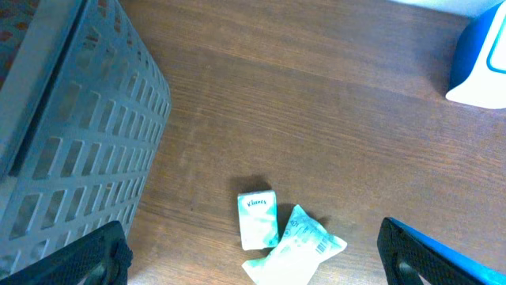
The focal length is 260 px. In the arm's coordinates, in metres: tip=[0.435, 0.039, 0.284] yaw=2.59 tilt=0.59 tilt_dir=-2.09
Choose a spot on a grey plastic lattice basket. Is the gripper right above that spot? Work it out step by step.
Grey plastic lattice basket: pixel (71, 135)
Spot straight below the gripper: (256, 192)
Offset right in the picture ≈ -0.129 m
Offset up in the picture ≈ 0.049 m
Picture right, in the arm's axes = (cos(yaw), sin(yaw)) = (cos(2.59), sin(2.59)) = (-0.852, 0.524)
Picture up, in the arm's axes = (-sin(yaw), cos(yaw)) = (-0.524, -0.852)
Move = offset right · picture right + offset up · picture up = -0.129 · (-0.852, 0.524) + 0.049 · (-0.524, -0.852) = (0.084, -0.109) m
New position = tip + move = (0.435, 0.039) + (0.084, -0.109) = (0.519, -0.070) m
Length of the move = √(0.084² + (-0.109)²) = 0.138 m
Lined up (within 0.02 m)? 0.138 ≥ 0.02, so no
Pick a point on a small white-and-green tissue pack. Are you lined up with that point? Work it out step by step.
Small white-and-green tissue pack: pixel (258, 220)
Spot straight below the gripper: (256, 192)
Offset right in the picture ≈ 0.003 m
Offset up in the picture ≈ -0.037 m
Picture right, in the arm's axes = (cos(yaw), sin(yaw)) = (cos(2.59), sin(2.59)) = (-0.852, 0.524)
Picture up, in the arm's axes = (-sin(yaw), cos(yaw)) = (-0.524, -0.852)
Move = offset right · picture right + offset up · picture up = 0.003 · (-0.852, 0.524) + (-0.037) · (-0.524, -0.852) = (0.017, 0.033) m
New position = tip + move = (0.435, 0.039) + (0.017, 0.033) = (0.452, 0.072) m
Length of the move = √(0.017² + 0.033²) = 0.037 m
Lined up (within 0.02 m)? 0.037 ≥ 0.02, so no
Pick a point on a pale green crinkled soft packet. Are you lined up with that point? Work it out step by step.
Pale green crinkled soft packet: pixel (296, 249)
Spot straight below the gripper: (256, 192)
Offset right in the picture ≈ 0.056 m
Offset up in the picture ≈ -0.077 m
Picture right, in the arm's axes = (cos(yaw), sin(yaw)) = (cos(2.59), sin(2.59)) = (-0.852, 0.524)
Picture up, in the arm's axes = (-sin(yaw), cos(yaw)) = (-0.524, -0.852)
Move = offset right · picture right + offset up · picture up = 0.056 · (-0.852, 0.524) + (-0.077) · (-0.524, -0.852) = (-0.007, 0.095) m
New position = tip + move = (0.435, 0.039) + (-0.007, 0.095) = (0.428, 0.134) m
Length of the move = √((-0.007)² + 0.095²) = 0.095 m
Lined up (within 0.02 m)? 0.095 ≥ 0.02, so no
